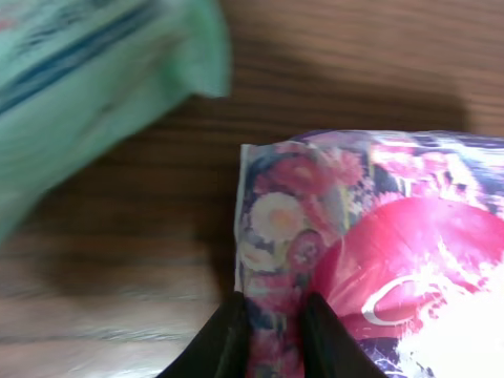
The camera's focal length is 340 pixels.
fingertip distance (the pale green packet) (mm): 91
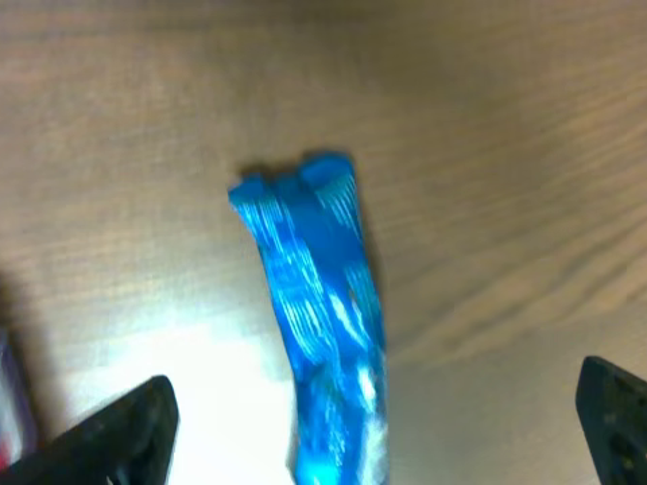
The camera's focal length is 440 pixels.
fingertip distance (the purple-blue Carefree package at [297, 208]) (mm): 120
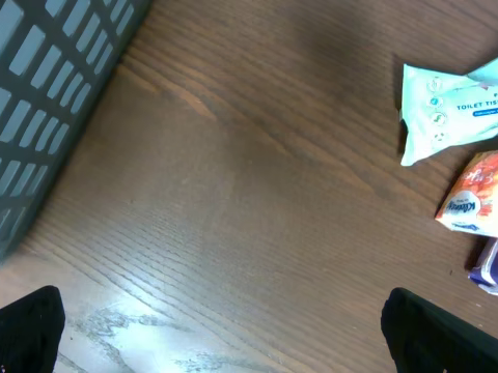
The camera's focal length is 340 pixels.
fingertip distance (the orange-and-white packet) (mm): 272
